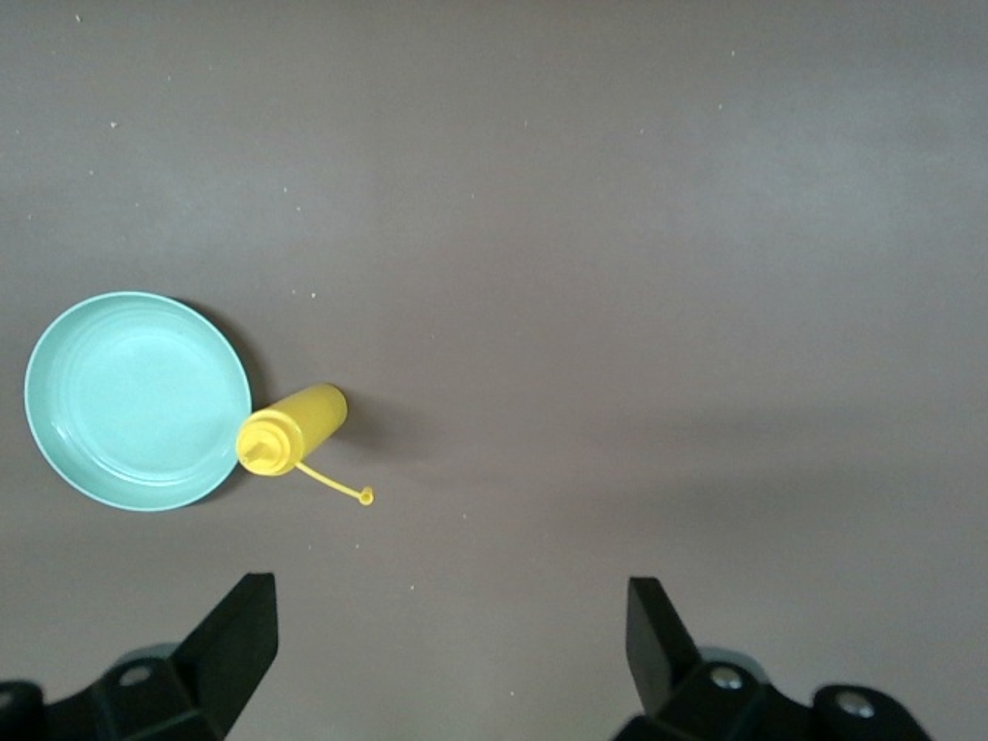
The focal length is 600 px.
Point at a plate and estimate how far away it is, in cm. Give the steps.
Location: (135, 386)
Edge pixels: (108, 503), (163, 297)
Size in the image = sqrt((163 - 108)^2 + (503 - 297)^2) = 213 px
Physical size: about 19.7 cm
Distance = focal length * physical size / size in the image = 600 * 19.7 / 213 = 55.5 cm
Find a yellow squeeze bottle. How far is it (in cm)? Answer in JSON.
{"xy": [289, 428], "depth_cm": 41.5}
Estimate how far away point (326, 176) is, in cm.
52.6
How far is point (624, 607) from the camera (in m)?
0.590
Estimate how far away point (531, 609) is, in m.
0.588
